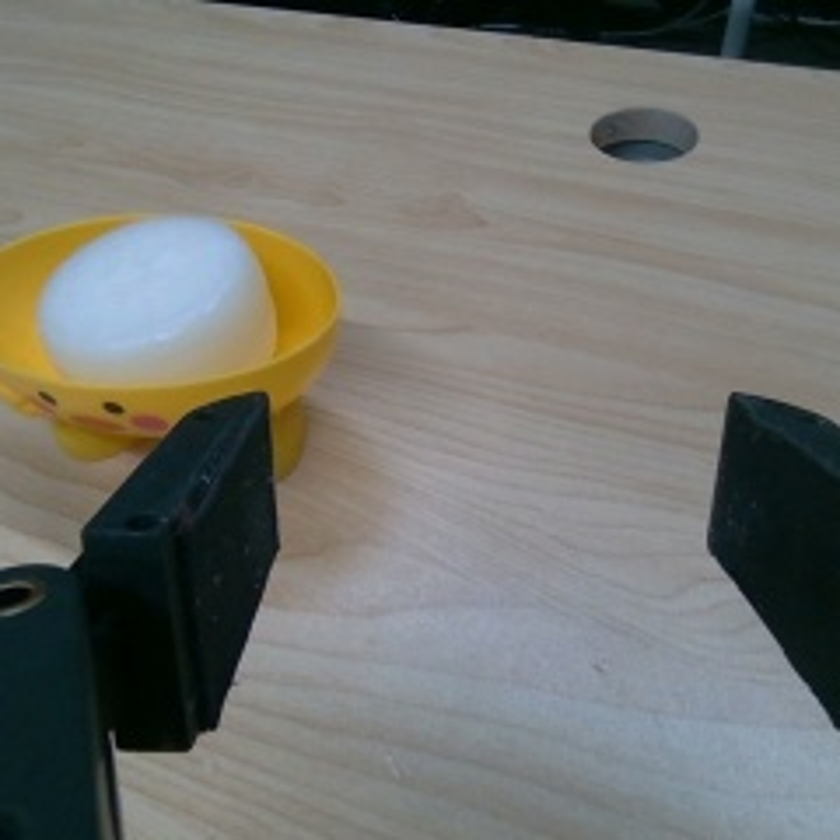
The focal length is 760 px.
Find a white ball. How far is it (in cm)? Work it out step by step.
Location: (159, 306)
Edge pixels: (38, 308), (269, 292)
Size in the image = √((269 − 38)² + (308 − 292)²) = 232 px
True size ≈ 6.4 cm
Distance = focal length × true size ÷ size in the image = 760 × 6.4 ÷ 232 = 21.0 cm
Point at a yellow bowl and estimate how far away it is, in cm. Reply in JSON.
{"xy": [110, 418], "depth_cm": 21.0}
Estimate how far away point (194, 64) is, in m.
0.45
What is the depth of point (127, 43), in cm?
47.8
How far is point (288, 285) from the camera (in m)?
0.23
